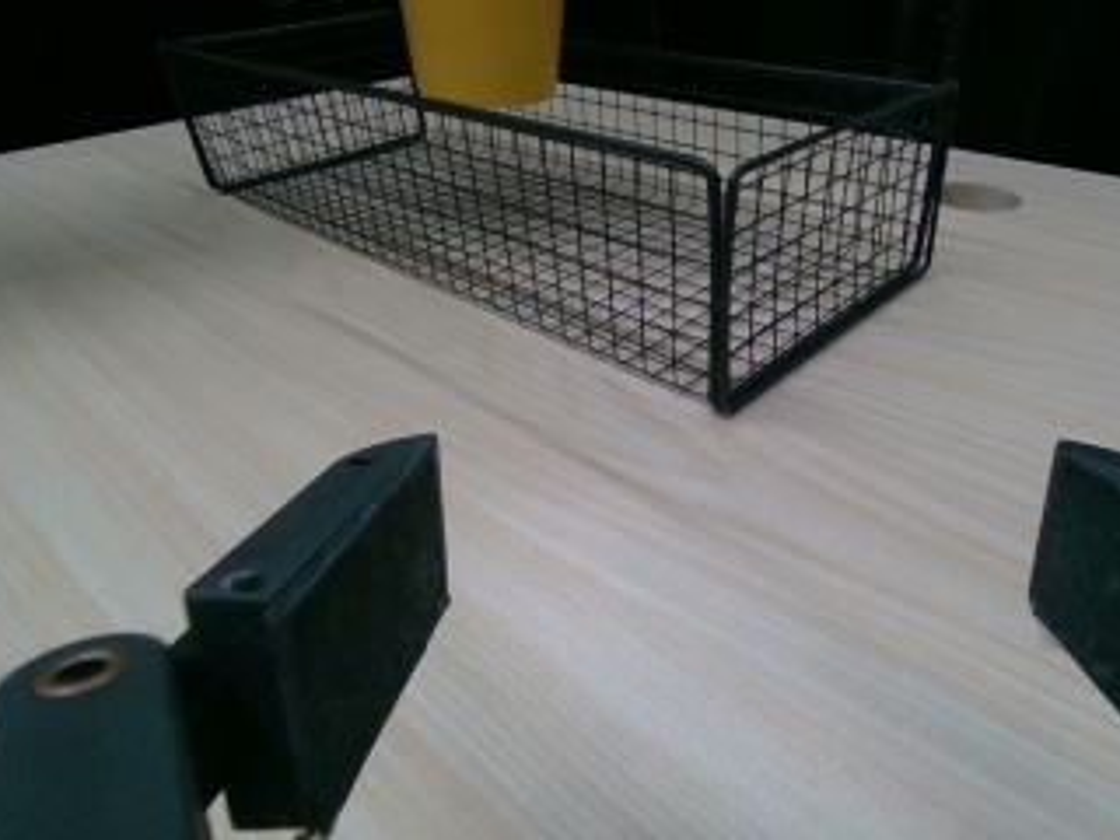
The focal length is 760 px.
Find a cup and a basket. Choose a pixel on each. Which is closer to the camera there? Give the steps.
Cup: at (481, 43), depth ~ 29.5 cm
Basket: at (537, 201), depth ~ 40.4 cm
Compare the depths: 29.5 < 40.4
Closer: cup
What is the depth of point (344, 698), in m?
0.070
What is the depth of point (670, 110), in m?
0.563
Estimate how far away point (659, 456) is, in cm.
22.5
